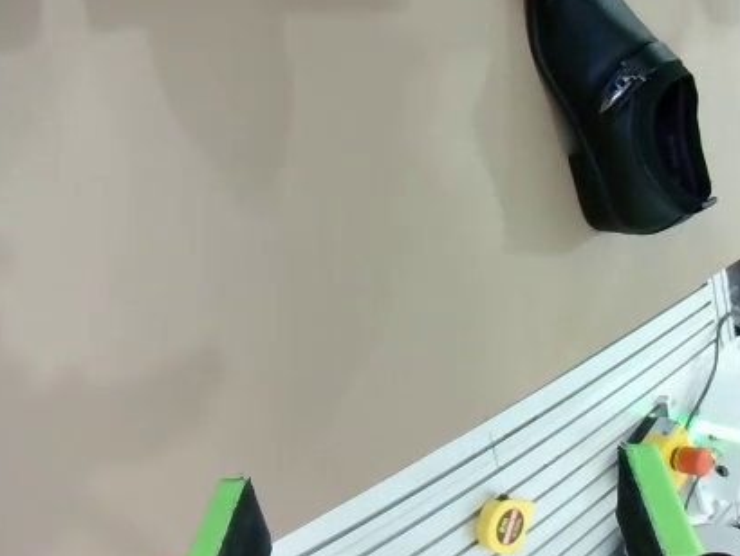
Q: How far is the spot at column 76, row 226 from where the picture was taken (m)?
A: 0.309 m.
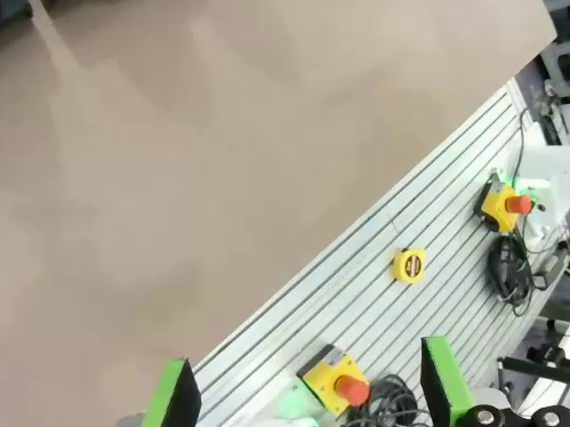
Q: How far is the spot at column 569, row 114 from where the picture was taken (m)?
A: 2.376 m.
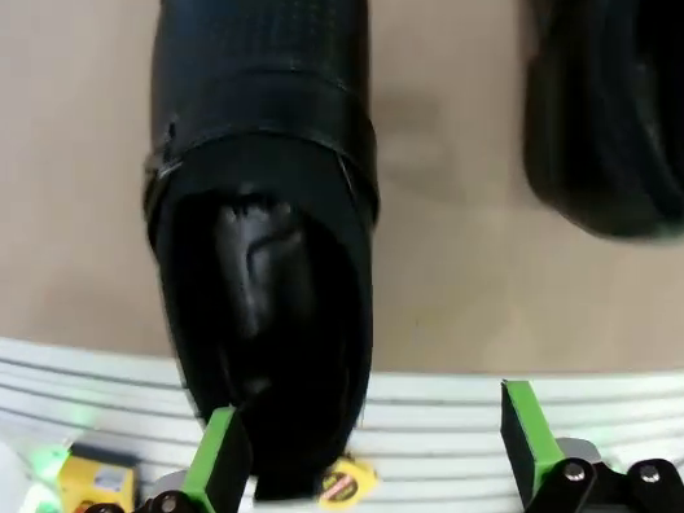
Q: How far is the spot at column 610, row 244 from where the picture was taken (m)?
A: 0.234 m.
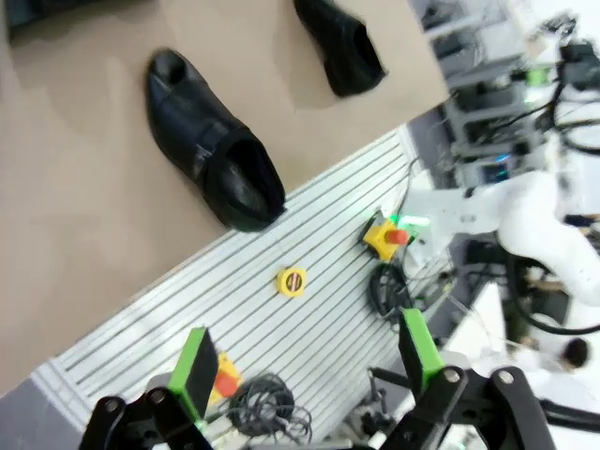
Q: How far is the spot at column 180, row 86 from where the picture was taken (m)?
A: 0.372 m.
